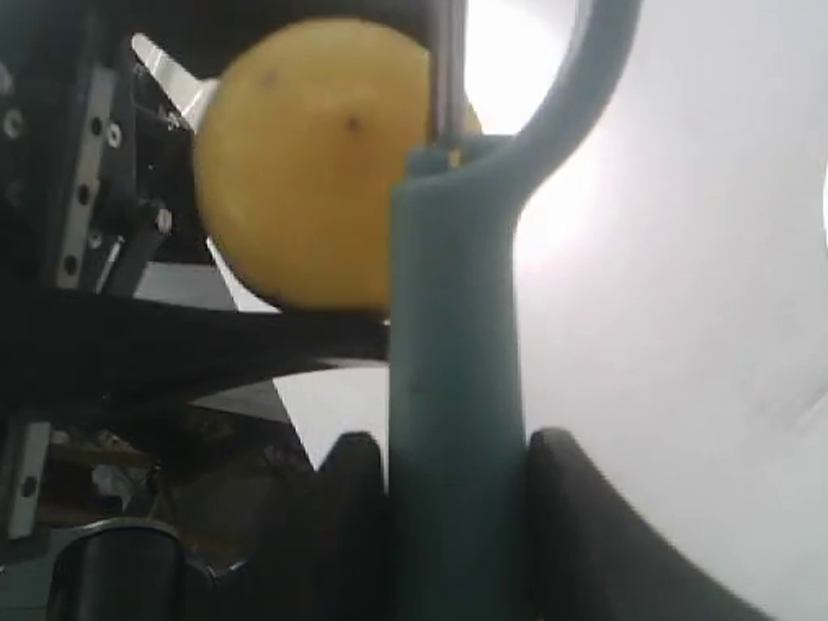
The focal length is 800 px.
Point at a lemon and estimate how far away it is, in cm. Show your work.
Position in the image: (317, 113)
Edge pixels: (273, 301), (340, 18)
Span in the image = √((340 − 273)² + (301 − 18)²) = 291 px
Actual span ≈ 5.1 cm
Distance from the camera = focal length × actual span ÷ span in the image = 800 × 5.1 ÷ 291 = 14.0 cm
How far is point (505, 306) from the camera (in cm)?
10.8
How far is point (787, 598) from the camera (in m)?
0.301
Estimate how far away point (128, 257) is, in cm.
19.2
